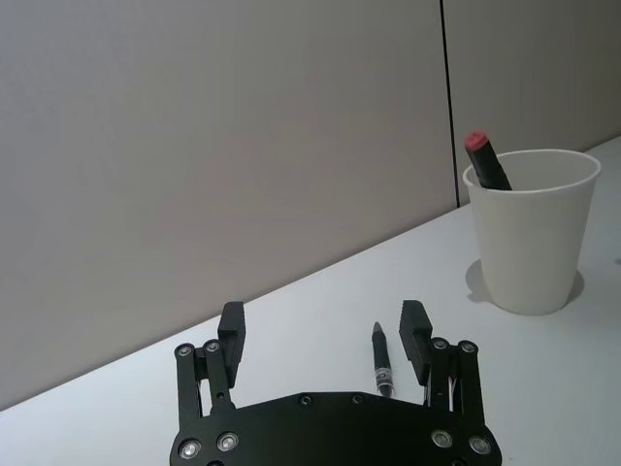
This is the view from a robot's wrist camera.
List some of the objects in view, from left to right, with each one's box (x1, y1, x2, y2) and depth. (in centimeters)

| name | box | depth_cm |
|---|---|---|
| black pen | [372, 322, 394, 398] | 28.3 |
| white paper cup | [463, 150, 601, 315] | 26.2 |
| black marker | [464, 132, 511, 190] | 25.8 |

